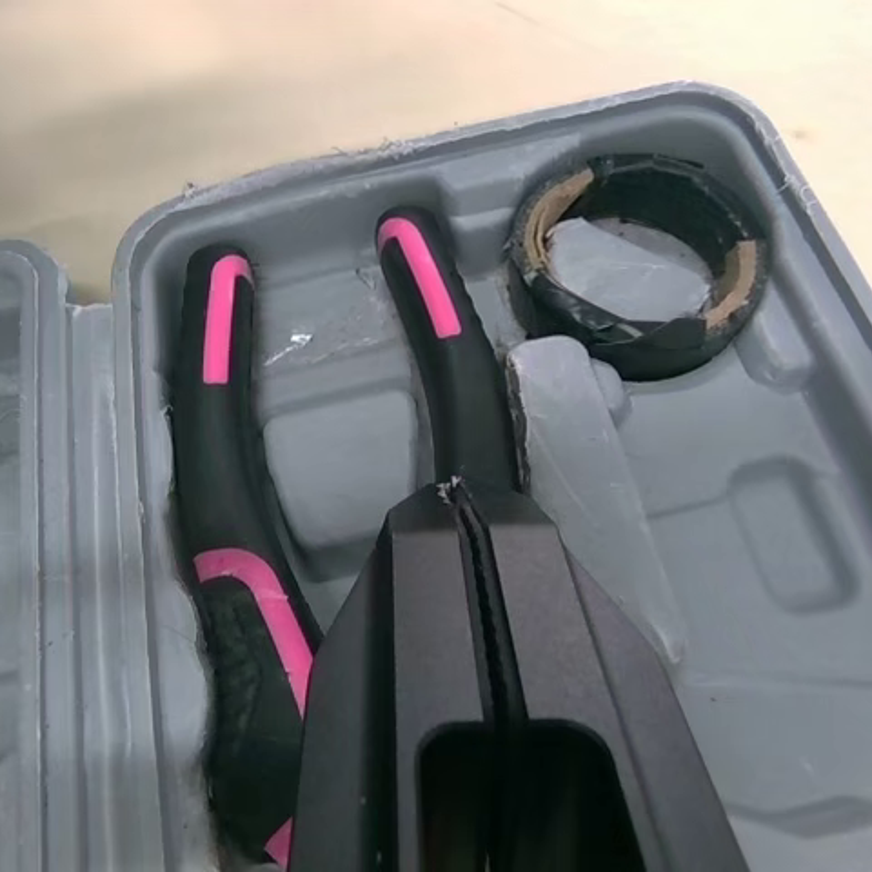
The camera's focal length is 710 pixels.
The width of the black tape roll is 0.043 m.
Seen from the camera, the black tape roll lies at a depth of 0.129 m.
